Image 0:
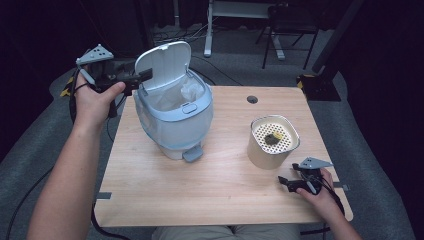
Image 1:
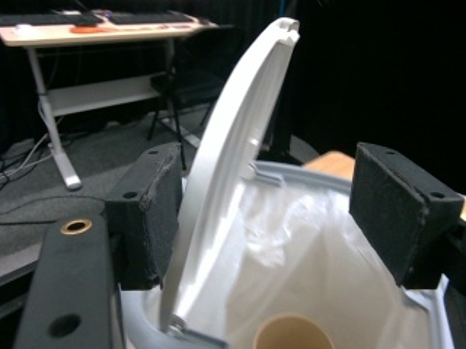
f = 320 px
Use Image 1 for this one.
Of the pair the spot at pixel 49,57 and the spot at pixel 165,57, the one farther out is the spot at pixel 165,57.
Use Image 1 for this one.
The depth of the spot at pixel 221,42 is 1.77 m.
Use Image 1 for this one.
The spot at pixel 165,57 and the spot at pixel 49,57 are 0.69 m apart.
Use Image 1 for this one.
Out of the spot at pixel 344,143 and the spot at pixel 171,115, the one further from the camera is the spot at pixel 171,115.
